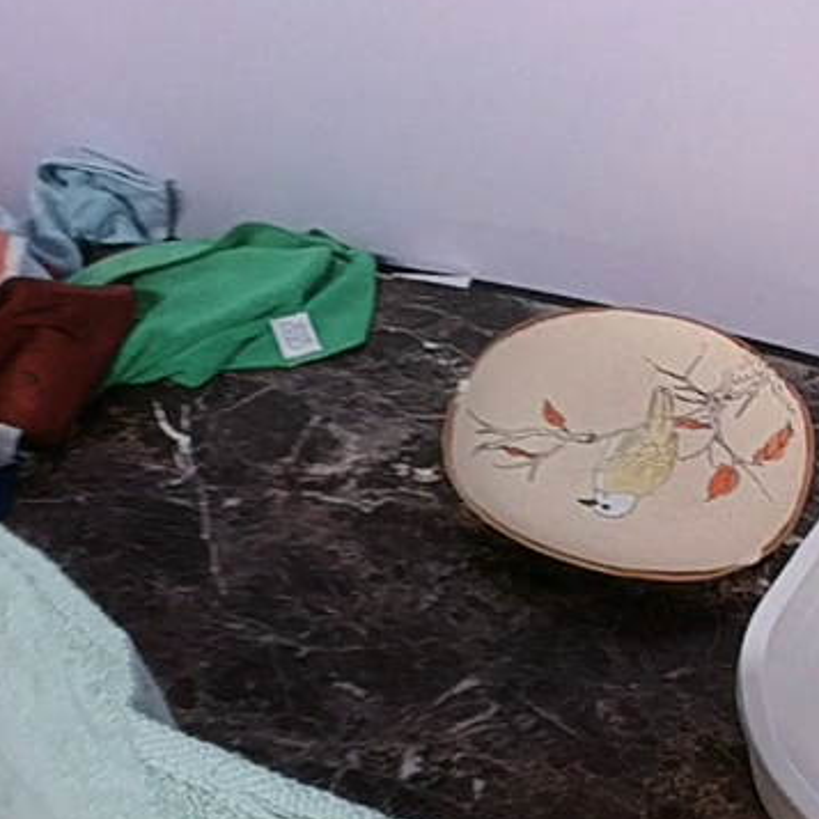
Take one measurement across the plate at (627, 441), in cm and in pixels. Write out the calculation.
Real size ~ 19.3 cm
Opposite edges: (454, 398), (808, 486)
Apparent size = sqrt((808 - 454)**2 + (486 - 398)**2) = 365 px
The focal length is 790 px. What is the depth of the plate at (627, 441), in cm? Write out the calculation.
Depth = focal length * real size / apparent size = 790 * 19.3 / 365 = 41.8 cm
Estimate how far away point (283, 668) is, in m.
0.360
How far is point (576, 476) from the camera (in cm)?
40.2
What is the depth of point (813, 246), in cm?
43.3
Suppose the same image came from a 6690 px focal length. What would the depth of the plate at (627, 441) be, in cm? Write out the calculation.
Depth = focal length * real size / apparent size = 6690 * 19.3 / 365 = 353.7 cm
